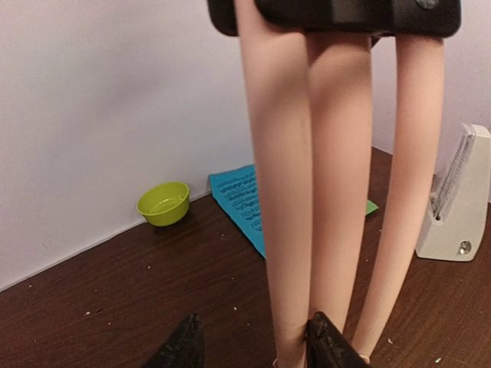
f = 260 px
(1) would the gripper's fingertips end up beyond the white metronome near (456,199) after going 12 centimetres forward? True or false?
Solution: False
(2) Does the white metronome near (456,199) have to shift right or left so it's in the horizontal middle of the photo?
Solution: left
